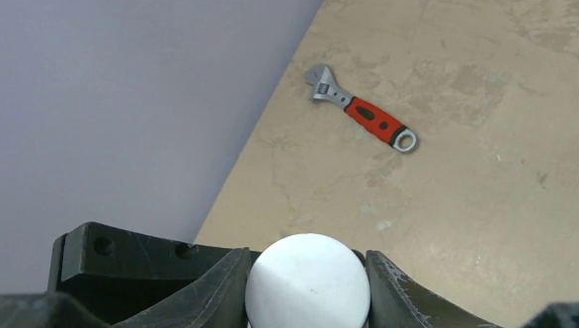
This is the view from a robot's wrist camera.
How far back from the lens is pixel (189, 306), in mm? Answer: 89 mm or so.
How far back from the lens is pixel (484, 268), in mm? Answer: 451 mm or so.
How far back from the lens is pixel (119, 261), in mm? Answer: 169 mm or so.
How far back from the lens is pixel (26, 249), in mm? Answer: 627 mm or so.
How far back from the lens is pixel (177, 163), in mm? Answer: 730 mm or so.
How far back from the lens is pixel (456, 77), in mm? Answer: 552 mm or so.
